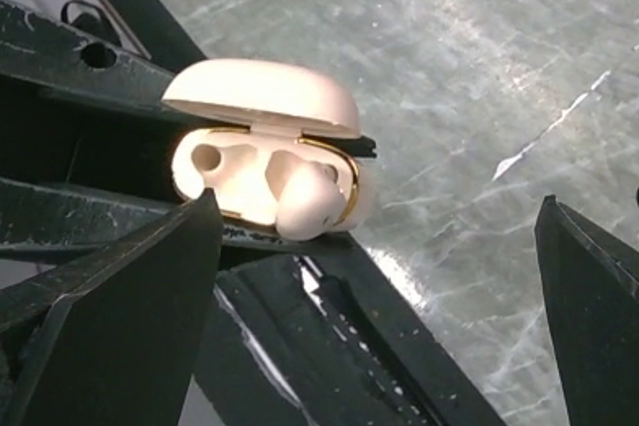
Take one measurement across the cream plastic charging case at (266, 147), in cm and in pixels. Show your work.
True size: about 4.3 cm
Endpoints: (262, 225), (271, 62)
Apparent size = sqrt((271 - 262)^2 + (225 - 62)^2) = 163 px
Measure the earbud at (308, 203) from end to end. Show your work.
True size: about 2.0 cm
Endpoints: (300, 158), (315, 237)
Apparent size = sqrt((315 - 300)^2 + (237 - 158)^2) = 80 px
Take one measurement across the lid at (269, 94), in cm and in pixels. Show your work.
True size: about 4.8 cm
Endpoints: (173, 80), (357, 108)
Apparent size = sqrt((357 - 173)^2 + (108 - 80)^2) = 186 px
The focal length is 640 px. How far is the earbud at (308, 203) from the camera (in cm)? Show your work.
Distance = focal length * true size / apparent size = 640 * 2.0 / 80 = 16.0 cm
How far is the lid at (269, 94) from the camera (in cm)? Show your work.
Distance = focal length * true size / apparent size = 640 * 4.8 / 186 = 16.5 cm
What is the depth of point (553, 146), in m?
0.443
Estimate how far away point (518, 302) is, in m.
0.429
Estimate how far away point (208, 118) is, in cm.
17.9
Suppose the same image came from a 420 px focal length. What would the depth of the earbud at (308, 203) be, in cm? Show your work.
Distance = focal length * true size / apparent size = 420 * 2.0 / 80 = 10.5 cm
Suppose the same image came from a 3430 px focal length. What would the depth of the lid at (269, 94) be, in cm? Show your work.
Distance = focal length * true size / apparent size = 3430 * 4.8 / 186 = 88.5 cm
